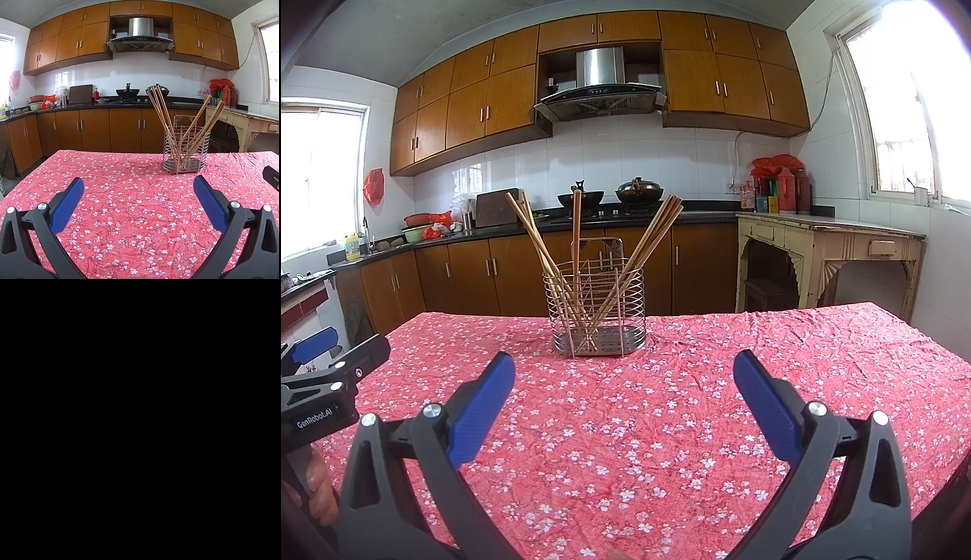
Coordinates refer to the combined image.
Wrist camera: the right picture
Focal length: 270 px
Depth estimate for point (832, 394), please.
23.0 centimetres
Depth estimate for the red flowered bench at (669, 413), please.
25.7 centimetres
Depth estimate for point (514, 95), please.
138.4 centimetres
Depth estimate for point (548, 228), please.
144.8 centimetres
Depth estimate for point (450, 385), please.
29.4 centimetres
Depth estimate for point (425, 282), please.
159.1 centimetres
